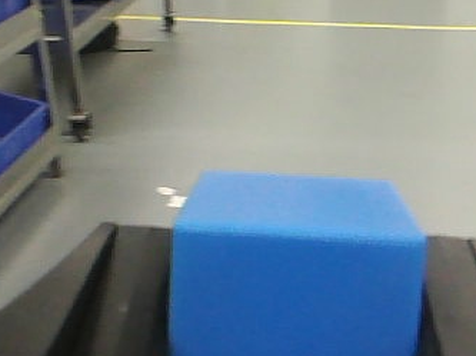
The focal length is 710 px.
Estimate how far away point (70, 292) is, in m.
0.090
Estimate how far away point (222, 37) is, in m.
3.561
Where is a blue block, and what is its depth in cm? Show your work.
Position in the image: (298, 270)
Opposite edges: (171, 313), (417, 327)
Size in pixels = sqrt((417 - 171)^2 + (327 - 313)^2) = 246 px
Actual size: about 3.2 cm
Distance from the camera = focal length * actual size / size in pixels = 710 * 3.2 / 246 = 9.2 cm
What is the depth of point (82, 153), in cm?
242.7
